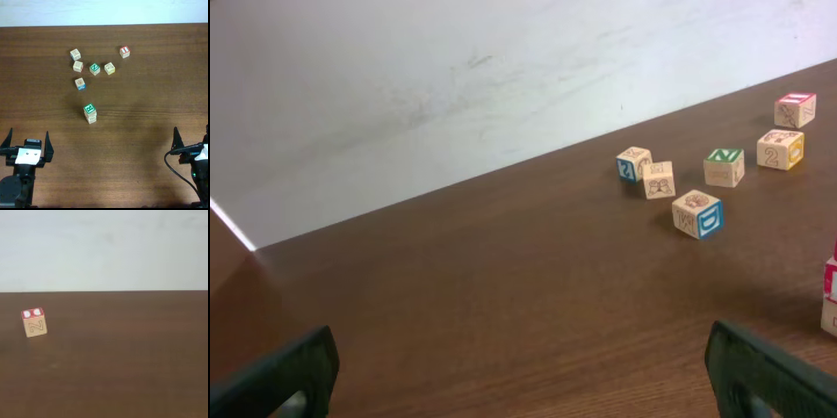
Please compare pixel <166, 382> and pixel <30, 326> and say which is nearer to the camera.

Pixel <166, 382>.

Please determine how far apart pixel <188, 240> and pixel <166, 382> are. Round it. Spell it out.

Twenty-nine centimetres.

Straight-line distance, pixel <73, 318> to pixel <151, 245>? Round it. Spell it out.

Eighteen centimetres.

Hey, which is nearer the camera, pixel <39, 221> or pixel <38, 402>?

Pixel <38, 402>.

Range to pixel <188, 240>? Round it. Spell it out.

Fifty-eight centimetres.

